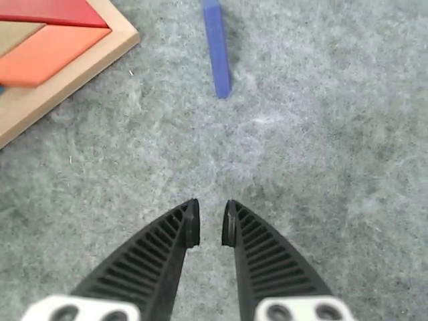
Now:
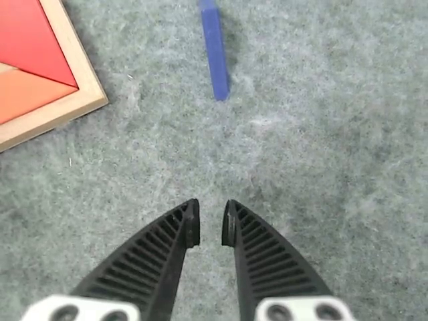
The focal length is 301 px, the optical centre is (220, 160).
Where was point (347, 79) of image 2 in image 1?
[350, 78]
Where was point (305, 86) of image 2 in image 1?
[307, 84]
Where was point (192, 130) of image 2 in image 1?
[193, 128]
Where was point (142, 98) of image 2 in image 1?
[143, 96]
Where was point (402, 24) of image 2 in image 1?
[406, 22]
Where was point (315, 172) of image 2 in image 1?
[317, 172]
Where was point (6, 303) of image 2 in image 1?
[6, 302]
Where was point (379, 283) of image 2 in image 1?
[381, 283]
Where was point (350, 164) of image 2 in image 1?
[353, 164]
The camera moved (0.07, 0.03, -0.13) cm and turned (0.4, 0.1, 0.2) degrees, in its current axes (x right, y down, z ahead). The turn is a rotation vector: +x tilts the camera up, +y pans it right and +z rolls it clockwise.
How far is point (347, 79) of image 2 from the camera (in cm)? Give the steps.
Same point in image 1: (350, 78)
Lens distortion: small
With the camera's turn undone = (350, 78) rotated by (-0.4, -0.1, -0.2) degrees = (349, 80)
Parallax in x = 349 − 347 = 2 px, too small to triangulate
Depth by eye ≈ 18.4 cm
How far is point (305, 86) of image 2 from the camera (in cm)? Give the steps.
Same point in image 1: (307, 84)
Lens distortion: small
With the camera's turn undone = (307, 84) rotated by (-0.4, -0.1, -0.2) degrees = (306, 86)
Parallax in x = 306 − 305 = 1 px, too small to triangulate
Depth by eye ≈ 18.2 cm
